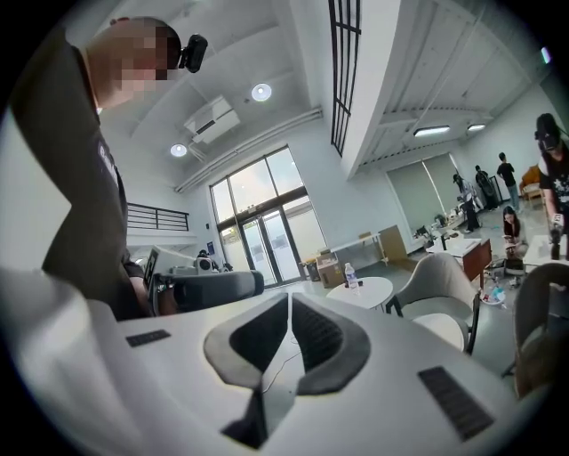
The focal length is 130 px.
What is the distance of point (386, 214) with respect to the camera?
314.4 cm

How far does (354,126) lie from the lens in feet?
6.12

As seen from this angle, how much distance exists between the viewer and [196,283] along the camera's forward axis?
113mm

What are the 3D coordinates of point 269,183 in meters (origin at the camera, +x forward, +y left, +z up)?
(4.210, 0.591, 1.405)

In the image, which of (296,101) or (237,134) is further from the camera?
(237,134)

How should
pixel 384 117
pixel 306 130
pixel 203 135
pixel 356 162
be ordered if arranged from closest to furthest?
pixel 384 117
pixel 356 162
pixel 203 135
pixel 306 130

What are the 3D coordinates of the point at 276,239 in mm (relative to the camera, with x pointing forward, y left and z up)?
(4050, 366, -385)

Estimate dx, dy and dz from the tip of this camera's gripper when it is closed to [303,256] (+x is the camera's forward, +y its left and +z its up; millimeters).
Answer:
(3702, -454, -826)

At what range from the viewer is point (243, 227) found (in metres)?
4.32

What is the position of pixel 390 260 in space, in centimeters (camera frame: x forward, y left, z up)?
(297.2, -268.7, -89.2)

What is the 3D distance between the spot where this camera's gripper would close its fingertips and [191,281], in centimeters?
9.1

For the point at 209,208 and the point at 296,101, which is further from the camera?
the point at 209,208

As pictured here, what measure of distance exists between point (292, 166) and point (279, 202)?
125.0cm

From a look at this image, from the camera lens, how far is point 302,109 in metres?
3.46

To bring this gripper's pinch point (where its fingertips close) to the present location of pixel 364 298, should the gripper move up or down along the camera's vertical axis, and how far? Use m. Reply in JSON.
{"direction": "down", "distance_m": 0.399}

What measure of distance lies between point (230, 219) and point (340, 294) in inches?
169.63

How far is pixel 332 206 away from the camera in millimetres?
3491

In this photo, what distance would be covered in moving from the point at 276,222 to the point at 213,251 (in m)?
2.44

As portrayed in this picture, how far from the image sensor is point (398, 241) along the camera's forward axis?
296.8cm

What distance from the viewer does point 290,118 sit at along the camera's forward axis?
3.52m

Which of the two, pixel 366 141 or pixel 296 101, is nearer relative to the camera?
pixel 366 141

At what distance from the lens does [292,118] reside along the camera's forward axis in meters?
3.50

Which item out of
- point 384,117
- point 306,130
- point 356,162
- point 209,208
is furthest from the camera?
point 209,208

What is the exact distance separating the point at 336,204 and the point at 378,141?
1835 millimetres

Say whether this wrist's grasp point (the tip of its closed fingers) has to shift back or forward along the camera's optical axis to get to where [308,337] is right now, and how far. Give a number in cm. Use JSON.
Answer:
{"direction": "back", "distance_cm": 2.9}

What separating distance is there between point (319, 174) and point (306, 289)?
3.11m

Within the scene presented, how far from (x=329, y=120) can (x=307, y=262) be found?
160.54 inches
